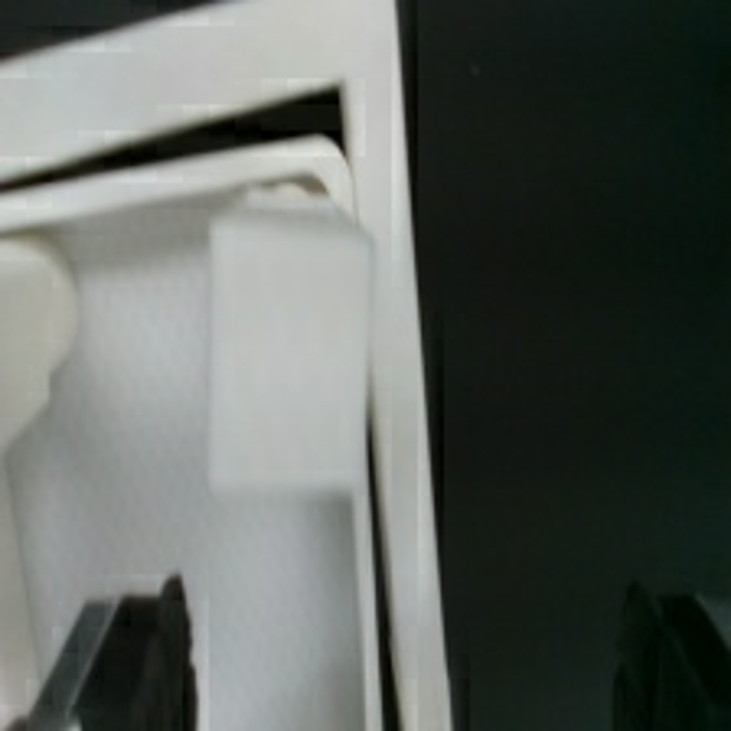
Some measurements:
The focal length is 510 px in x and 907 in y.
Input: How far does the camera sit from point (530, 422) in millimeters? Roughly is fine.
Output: 254
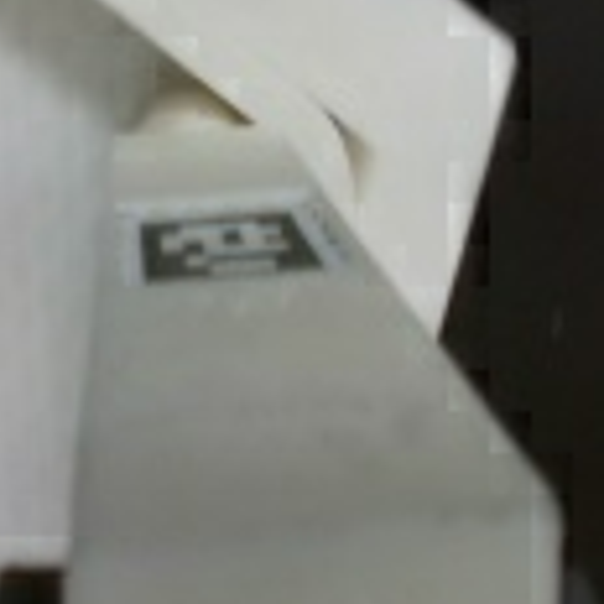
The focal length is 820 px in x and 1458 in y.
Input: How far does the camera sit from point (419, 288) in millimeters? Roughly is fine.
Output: 160
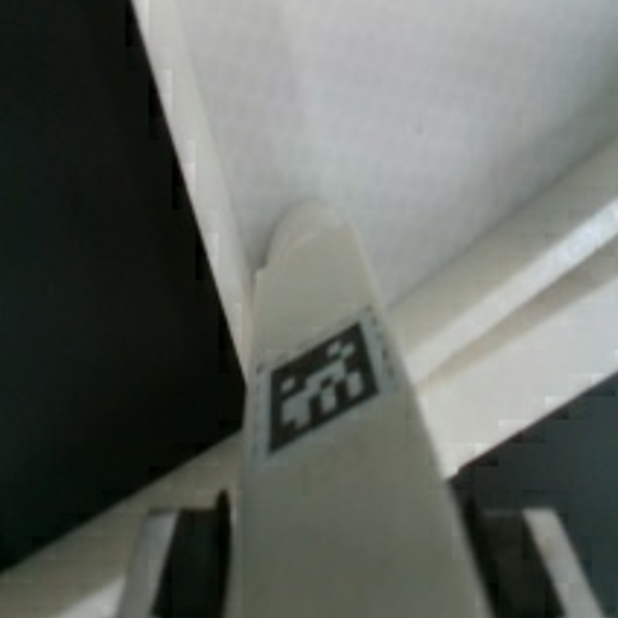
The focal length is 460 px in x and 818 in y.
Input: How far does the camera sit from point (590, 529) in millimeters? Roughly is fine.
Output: 205
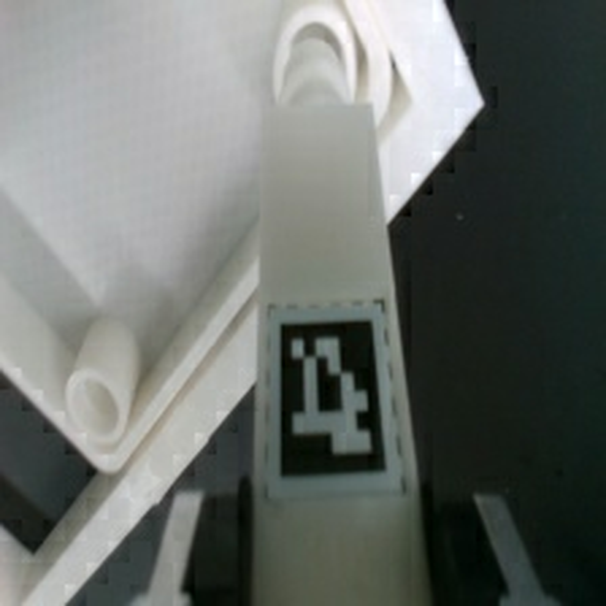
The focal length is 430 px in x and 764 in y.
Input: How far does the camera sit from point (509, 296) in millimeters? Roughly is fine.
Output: 239
